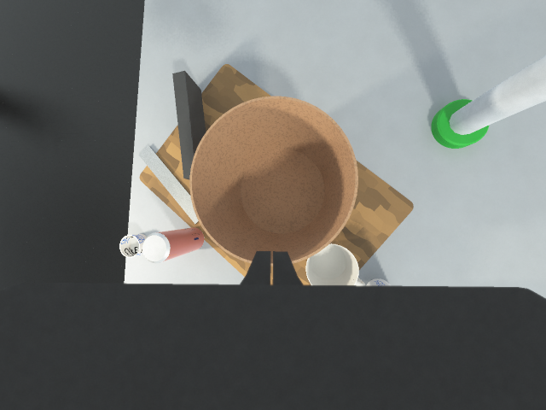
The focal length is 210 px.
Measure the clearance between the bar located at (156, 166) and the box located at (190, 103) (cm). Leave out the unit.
4
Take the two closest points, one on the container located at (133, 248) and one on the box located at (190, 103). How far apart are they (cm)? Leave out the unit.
19
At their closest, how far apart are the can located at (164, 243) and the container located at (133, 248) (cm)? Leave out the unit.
9
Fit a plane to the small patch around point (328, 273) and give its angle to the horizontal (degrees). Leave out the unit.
0
